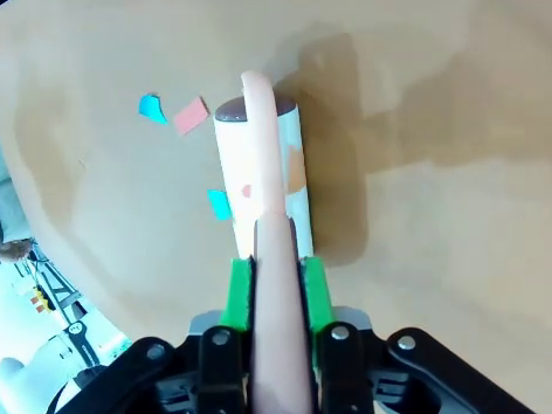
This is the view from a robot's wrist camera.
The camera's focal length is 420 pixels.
For the spot at x=20, y=39 and the spot at x=371, y=236, whose distance to the camera is larger?
A: the spot at x=371, y=236 B: the spot at x=20, y=39
=> B
For the spot at x=229, y=70 and the spot at x=418, y=28, whose distance to the camera is larger?
A: the spot at x=418, y=28 B: the spot at x=229, y=70
=> B
For the spot at x=118, y=283 and the spot at x=492, y=4, whose distance to the camera is larger?
A: the spot at x=492, y=4 B: the spot at x=118, y=283
=> B
What's the distance from my viewpoint to the spot at x=492, y=142?
A: 552 mm B: 152 mm C: 234 mm D: 359 mm
=> B
If you measured straight from the spot at x=371, y=236 to the spot at x=418, y=28 with a ruler, what would you get?
A: 411 mm B: 791 mm C: 111 mm D: 213 mm
=> C
